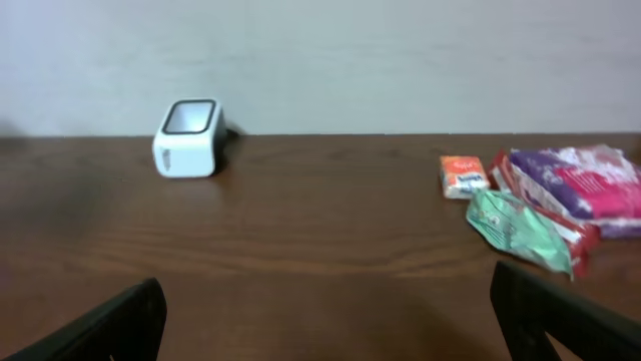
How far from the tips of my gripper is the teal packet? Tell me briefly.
The teal packet sits 29.6cm from the gripper's fingertips.
